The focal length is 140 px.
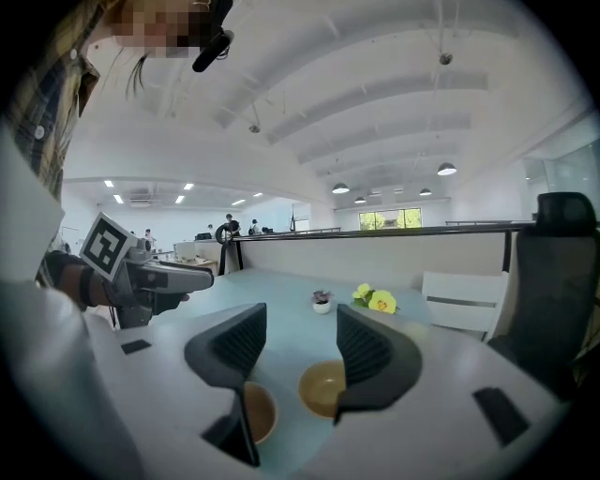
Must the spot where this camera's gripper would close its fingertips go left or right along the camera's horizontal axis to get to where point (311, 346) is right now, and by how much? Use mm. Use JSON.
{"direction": "right", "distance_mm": 35}

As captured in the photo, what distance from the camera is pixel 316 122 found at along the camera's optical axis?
2.886m

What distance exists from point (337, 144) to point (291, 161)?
1611mm

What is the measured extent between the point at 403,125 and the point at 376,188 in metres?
2.815

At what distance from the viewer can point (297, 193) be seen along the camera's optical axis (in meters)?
4.942

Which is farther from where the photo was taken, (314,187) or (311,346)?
(314,187)

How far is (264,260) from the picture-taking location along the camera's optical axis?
1.091m

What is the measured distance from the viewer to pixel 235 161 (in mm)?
3206

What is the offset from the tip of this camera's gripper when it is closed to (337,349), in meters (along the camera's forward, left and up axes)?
(0.183, -0.097, -0.229)

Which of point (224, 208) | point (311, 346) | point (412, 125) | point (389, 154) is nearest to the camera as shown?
point (311, 346)

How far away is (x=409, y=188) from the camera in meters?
4.526

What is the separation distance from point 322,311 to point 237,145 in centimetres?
411.3

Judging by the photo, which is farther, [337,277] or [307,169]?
[307,169]

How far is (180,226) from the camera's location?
4331mm

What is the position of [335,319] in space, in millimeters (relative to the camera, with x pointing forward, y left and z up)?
(415, -113, -273)

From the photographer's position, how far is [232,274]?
100.4 centimetres

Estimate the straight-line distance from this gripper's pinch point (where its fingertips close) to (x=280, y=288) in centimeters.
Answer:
65.5

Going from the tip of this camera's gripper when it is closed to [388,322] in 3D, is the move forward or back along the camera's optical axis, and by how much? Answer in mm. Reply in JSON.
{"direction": "back", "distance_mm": 45}

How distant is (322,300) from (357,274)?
32.2cm

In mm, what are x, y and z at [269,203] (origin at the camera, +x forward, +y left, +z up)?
(5730, 1301, 1340)

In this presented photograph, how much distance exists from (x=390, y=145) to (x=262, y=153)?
3.839m

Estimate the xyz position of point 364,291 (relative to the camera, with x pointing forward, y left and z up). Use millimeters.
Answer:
(308, -152, -132)

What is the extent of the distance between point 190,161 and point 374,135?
15.451 feet

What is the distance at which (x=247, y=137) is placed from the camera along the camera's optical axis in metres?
3.169

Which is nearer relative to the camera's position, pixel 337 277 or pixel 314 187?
pixel 337 277

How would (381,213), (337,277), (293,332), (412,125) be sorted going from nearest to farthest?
(293,332) < (337,277) < (412,125) < (381,213)

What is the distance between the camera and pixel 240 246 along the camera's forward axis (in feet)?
4.216
